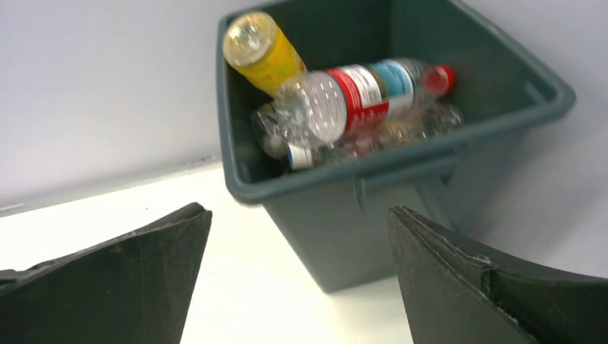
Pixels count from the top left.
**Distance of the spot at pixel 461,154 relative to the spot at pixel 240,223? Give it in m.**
0.443 m.

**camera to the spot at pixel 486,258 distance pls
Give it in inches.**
3.2 in.

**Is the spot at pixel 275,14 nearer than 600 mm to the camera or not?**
Yes.

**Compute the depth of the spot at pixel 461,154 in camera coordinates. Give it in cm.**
27.9 cm.

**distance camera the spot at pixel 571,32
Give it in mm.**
301 mm.

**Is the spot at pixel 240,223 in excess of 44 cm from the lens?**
Yes.

